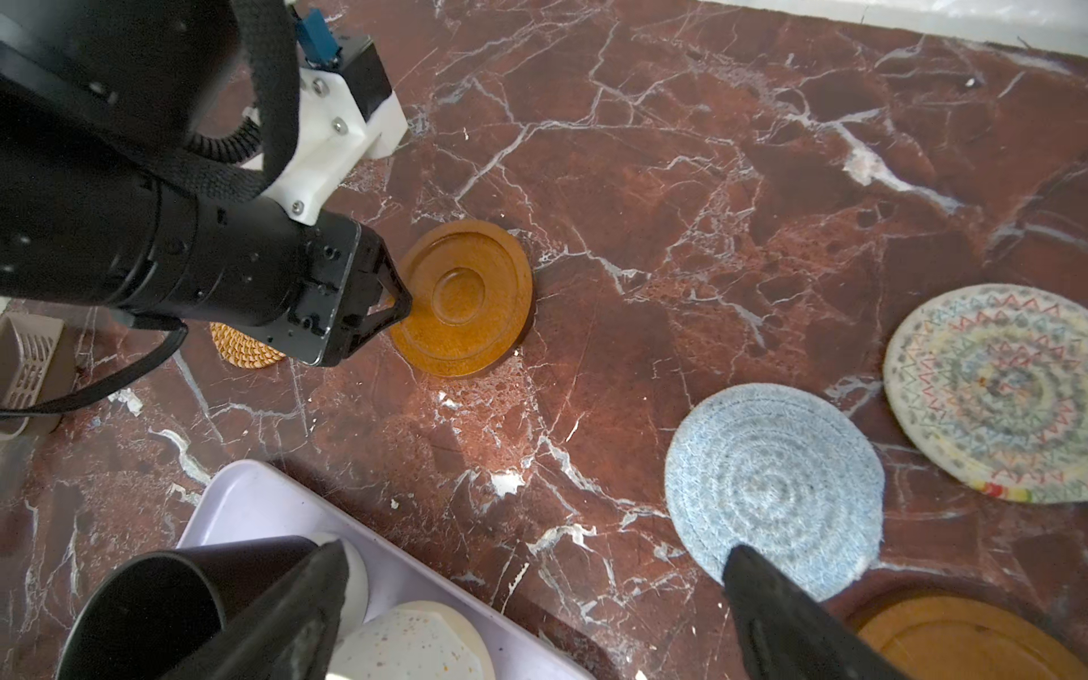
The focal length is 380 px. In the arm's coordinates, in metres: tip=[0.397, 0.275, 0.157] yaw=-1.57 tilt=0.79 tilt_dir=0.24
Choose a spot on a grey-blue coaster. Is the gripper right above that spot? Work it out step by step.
Grey-blue coaster: pixel (771, 489)
Spot straight below the gripper: (582, 504)
Gap right in the image: about 0.102 m
Gap up in the image: about 0.008 m
Image right, in the arm's axes = (cos(yaw), sin(yaw)) = (cos(-1.57), sin(-1.57)) = (0.001, -1.000)
Image up, in the arm's axes = (-sin(yaw), cos(yaw)) = (1.000, 0.001)
Move = gap right * image right + gap up * image up = 0.102 * (0.001, -1.000) + 0.008 * (1.000, 0.001) = (0.008, -0.102) m
Goal = tip + move = (0.397, 0.275) + (0.008, -0.102) = (0.405, 0.173) m
Length of the move = sqrt(0.008^2 + (-0.102)^2) = 0.102 m
Lined up (within 0.02 m)? 0.102 >= 0.02, so no
